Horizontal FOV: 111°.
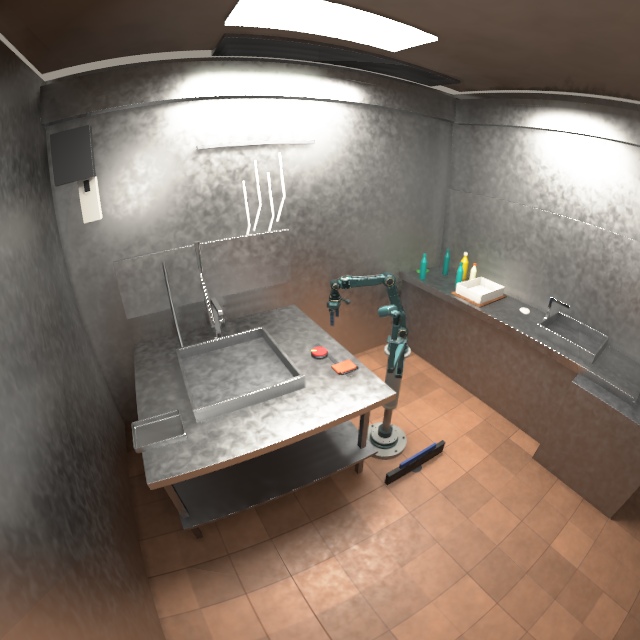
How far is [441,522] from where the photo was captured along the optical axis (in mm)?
1848

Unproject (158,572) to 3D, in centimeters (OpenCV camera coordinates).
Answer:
(-101.8, 159.1, 147.7)

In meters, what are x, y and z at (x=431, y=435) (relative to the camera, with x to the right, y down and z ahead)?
(0.949, 0.983, 2.587)

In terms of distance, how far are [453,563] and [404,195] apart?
3.21m

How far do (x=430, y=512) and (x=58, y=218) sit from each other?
331.6 cm

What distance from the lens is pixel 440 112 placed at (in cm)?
276.4

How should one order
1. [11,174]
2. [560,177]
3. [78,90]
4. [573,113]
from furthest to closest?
[560,177]
[573,113]
[78,90]
[11,174]

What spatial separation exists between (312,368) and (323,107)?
6.870 feet

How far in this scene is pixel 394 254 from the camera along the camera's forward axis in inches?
133.62

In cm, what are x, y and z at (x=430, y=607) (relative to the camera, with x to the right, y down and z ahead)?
(63.7, 165.8, 131.8)

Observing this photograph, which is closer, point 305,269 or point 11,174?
point 11,174

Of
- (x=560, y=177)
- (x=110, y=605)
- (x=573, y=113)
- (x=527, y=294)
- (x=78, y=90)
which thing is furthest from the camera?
(x=527, y=294)

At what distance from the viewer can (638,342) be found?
6.036 feet

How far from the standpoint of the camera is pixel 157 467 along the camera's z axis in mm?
1302

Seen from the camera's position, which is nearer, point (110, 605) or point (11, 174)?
point (110, 605)

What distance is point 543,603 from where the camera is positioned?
3.767ft

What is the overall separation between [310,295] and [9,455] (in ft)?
8.76

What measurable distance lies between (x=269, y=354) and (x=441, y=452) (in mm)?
1591

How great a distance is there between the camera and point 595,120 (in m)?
1.64

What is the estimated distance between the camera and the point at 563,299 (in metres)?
2.47

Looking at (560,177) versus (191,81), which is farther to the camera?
(560,177)

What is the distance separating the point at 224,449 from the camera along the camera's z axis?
1.44 meters

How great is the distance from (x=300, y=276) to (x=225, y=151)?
1.27m
